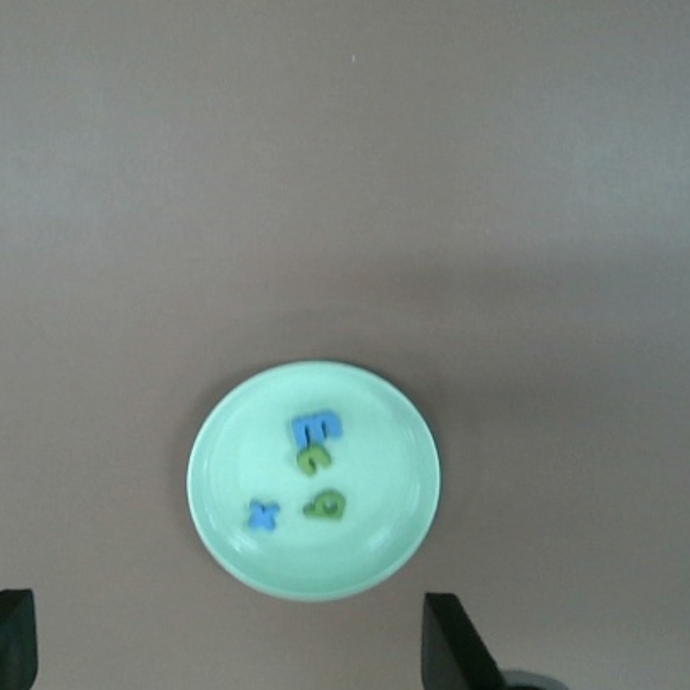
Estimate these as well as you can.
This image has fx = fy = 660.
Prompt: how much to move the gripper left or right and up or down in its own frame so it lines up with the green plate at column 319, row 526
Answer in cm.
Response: It's 5.1 cm right and 9.3 cm down.

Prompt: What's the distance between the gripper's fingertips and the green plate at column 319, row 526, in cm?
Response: Around 39.6 cm to the green plate at column 319, row 526.

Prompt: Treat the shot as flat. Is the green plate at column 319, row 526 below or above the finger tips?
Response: In the shot, the green plate at column 319, row 526 is above the finger tips.

